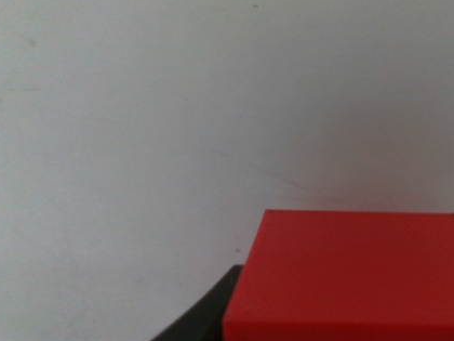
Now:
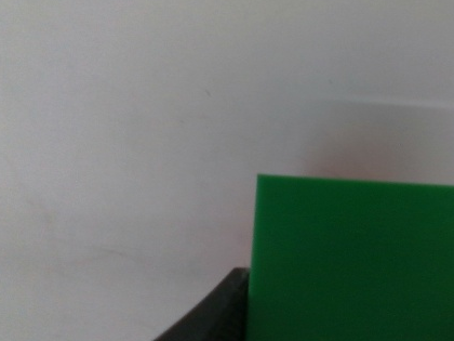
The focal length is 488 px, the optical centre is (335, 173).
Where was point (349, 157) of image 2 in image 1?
[295, 150]
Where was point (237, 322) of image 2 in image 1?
on the gripper
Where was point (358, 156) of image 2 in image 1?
[309, 147]
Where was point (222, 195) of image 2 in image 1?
[98, 221]
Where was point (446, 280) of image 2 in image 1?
moved
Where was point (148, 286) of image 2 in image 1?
out of view
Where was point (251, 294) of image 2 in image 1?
on the gripper
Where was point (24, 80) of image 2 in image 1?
out of view
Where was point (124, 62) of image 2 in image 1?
out of view
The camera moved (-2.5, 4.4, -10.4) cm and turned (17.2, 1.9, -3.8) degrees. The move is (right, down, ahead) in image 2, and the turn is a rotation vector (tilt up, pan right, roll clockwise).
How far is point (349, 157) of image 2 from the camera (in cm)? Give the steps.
In image 1: (295, 150)
Lens distortion: small
Without the rotation = (295, 150) rotated by (-17.2, -1.9, 3.8) degrees = (274, 296)
Disparity in y = 296 − 157 = 139 px
Pixels from centre = 296 − 173 = 123 px
Depth = (focal length × move down − pixels from centre × move ahead) ÷ disparity = (488 × 4.4 − 123 × (-10.4)) ÷ 139 = (2147.2 − (-1279.2)) ÷ 139 = 3426.4 ÷ 139 = 24.7 cm
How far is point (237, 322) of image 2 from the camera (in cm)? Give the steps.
In image 1: it moves with the camera, so can't triangulate
Estimated depth ≈ 9.9 cm
